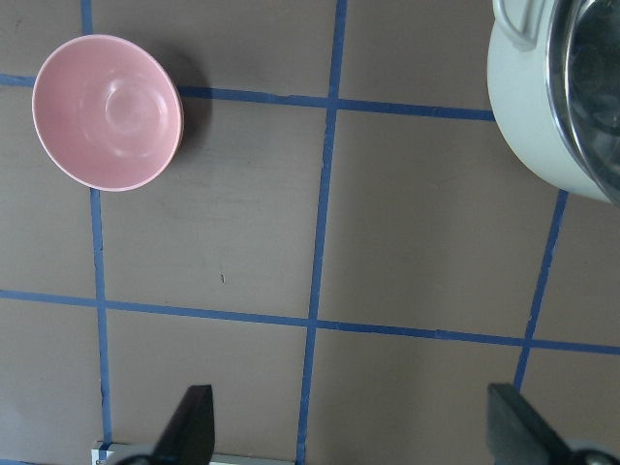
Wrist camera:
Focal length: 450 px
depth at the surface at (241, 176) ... 462 mm
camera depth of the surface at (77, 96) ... 420 mm
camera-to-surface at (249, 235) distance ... 479 mm
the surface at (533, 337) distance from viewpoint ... 495 mm
